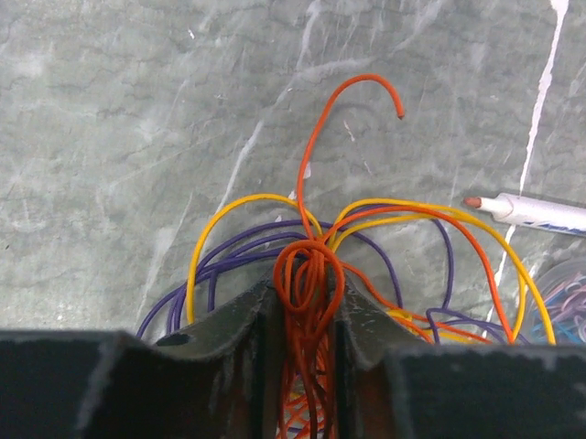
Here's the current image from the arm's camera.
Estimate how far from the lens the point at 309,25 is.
approximately 14cm
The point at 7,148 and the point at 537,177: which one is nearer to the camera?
the point at 7,148
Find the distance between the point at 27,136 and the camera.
approximately 13cm
